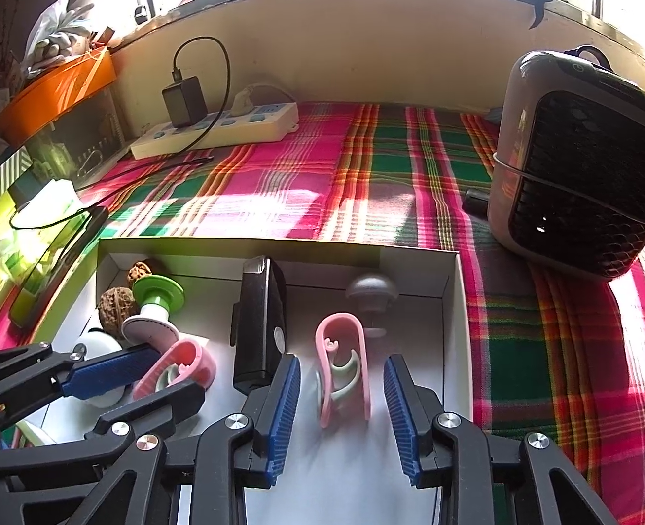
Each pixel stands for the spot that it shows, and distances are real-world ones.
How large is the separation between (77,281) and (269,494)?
0.613 feet

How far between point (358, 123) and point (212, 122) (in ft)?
0.612

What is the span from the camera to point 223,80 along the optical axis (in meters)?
0.405

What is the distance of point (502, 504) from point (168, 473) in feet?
0.416

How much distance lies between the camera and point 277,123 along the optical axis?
0.317 m

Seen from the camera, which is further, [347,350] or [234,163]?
[234,163]

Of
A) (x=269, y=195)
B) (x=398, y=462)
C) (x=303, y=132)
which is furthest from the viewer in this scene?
(x=303, y=132)

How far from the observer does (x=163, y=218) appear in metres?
0.247

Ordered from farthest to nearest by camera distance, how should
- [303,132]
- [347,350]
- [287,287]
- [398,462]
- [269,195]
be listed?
[303,132]
[269,195]
[287,287]
[347,350]
[398,462]

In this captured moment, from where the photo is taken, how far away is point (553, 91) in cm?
9.5

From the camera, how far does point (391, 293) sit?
0.138 metres

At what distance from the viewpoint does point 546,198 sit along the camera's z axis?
0.130 meters

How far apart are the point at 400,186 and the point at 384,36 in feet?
0.864

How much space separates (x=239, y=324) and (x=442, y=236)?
0.141 m

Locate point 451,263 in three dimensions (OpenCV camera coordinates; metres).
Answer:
(0.061, 0.000, 0.136)

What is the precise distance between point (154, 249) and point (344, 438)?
160 mm

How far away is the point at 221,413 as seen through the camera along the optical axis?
4.96 inches

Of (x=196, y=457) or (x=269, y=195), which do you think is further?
(x=269, y=195)

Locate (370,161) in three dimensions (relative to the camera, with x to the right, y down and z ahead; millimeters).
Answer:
(43, -95, 272)

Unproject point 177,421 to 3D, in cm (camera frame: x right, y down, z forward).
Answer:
(-6.5, 6.8, 11.0)

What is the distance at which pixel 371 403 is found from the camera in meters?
0.122

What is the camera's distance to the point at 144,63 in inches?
15.13

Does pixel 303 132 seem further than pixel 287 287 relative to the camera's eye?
Yes
